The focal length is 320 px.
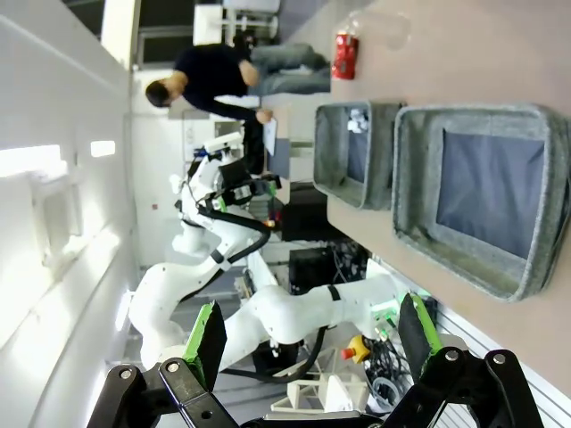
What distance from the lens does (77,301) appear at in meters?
2.650

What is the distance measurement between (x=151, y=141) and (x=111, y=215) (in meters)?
1.873

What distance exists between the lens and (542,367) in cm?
30.1

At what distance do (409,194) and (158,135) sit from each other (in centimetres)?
564.1

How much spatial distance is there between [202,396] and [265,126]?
231.9 centimetres

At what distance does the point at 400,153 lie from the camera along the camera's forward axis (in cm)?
50.8

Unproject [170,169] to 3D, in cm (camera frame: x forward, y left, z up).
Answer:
(558.5, 199.0, 91.5)

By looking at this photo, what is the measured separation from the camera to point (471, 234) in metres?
0.449

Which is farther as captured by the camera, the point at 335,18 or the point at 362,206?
the point at 335,18

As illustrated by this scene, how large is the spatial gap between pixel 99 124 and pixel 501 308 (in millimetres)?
4323

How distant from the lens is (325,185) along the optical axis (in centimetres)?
86.2

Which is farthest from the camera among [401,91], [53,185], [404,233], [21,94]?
[53,185]

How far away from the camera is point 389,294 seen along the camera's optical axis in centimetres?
88.0

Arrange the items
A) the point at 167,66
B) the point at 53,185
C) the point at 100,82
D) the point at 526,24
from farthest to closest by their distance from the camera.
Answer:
the point at 167,66
the point at 100,82
the point at 53,185
the point at 526,24

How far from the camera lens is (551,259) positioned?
29.4 cm

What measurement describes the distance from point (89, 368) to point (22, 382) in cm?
131.4

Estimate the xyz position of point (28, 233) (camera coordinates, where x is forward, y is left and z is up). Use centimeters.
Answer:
(186.4, 183.4, -8.6)

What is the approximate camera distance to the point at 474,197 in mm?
439

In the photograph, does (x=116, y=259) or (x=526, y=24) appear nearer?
(x=526, y=24)

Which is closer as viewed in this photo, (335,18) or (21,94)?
(21,94)

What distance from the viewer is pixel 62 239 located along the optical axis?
2.454 m

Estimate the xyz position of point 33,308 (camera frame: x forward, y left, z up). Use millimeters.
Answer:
(1823, 1796, -625)

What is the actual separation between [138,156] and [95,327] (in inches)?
129.92
